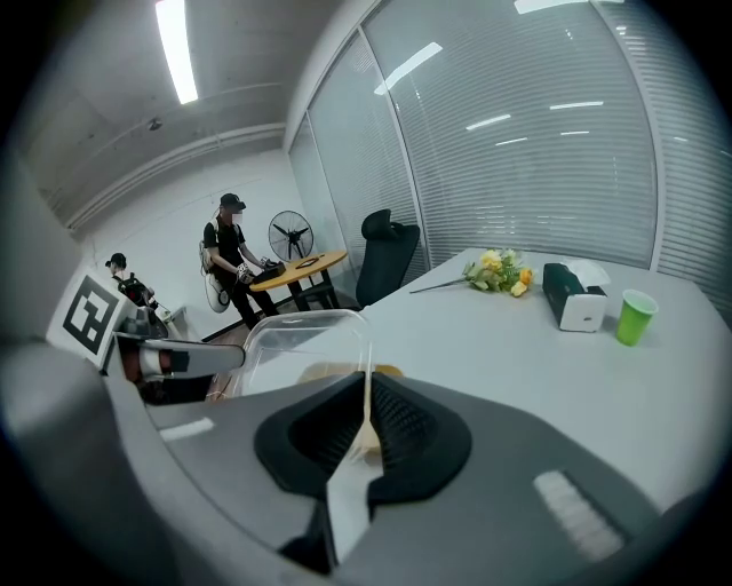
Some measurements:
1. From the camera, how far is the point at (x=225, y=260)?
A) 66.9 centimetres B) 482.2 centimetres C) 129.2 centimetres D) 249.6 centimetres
C
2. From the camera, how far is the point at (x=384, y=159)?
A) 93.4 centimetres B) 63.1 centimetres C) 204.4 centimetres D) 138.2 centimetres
A
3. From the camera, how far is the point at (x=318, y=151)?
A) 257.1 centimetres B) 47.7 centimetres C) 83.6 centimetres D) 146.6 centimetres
D
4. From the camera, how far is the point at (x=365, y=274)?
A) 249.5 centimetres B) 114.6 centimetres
B
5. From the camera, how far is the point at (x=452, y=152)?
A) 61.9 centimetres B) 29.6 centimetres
A
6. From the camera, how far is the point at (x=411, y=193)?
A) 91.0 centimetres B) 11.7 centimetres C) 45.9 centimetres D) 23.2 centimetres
A
